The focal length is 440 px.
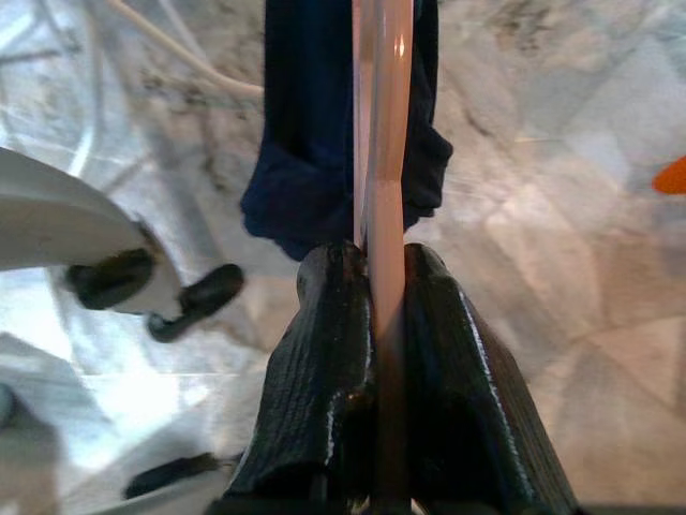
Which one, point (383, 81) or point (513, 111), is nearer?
point (383, 81)

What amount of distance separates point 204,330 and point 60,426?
0.900 ft

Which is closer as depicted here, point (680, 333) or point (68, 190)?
point (68, 190)

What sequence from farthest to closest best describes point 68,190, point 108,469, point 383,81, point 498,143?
1. point 498,143
2. point 108,469
3. point 68,190
4. point 383,81

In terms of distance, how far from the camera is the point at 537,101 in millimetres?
948

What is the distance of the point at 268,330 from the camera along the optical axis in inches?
30.24

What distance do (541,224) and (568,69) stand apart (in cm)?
40.1

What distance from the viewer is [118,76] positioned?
3.197 feet

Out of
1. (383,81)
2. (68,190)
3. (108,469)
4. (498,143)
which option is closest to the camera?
(383,81)

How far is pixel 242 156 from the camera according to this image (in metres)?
0.89

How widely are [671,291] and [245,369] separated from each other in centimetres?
81.5

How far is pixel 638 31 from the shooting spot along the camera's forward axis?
101.8 cm

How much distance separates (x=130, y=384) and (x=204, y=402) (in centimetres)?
13.4

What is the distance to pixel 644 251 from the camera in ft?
2.79

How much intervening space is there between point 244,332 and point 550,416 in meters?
0.55

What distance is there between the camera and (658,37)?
101.1 centimetres

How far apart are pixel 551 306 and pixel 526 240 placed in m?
0.13

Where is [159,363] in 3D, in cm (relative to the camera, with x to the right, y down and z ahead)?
(-32.0, 19.3, 75.2)

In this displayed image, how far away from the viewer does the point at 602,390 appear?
2.498 feet

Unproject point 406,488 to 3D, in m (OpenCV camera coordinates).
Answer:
(0.010, 0.035, 0.064)

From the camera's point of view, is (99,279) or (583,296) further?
(583,296)

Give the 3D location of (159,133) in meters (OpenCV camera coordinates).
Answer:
(-0.391, -0.252, 0.918)

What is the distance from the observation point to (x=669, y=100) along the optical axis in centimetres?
95.1
